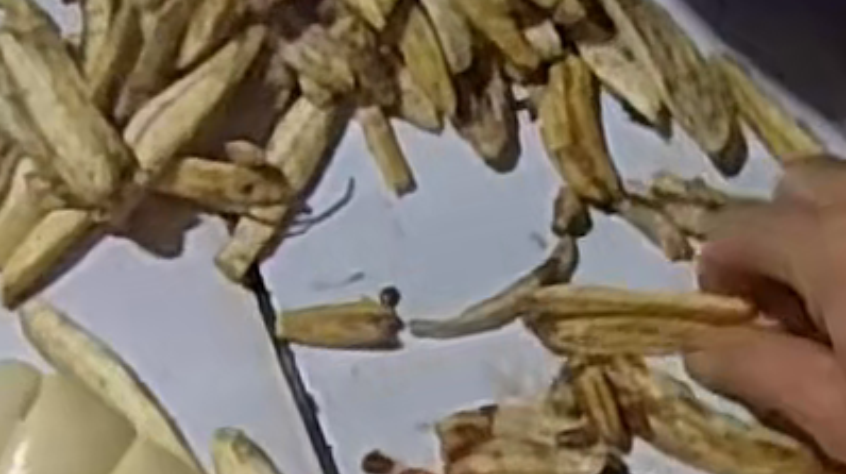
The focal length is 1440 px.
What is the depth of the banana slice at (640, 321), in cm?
42.9
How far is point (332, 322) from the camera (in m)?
0.43
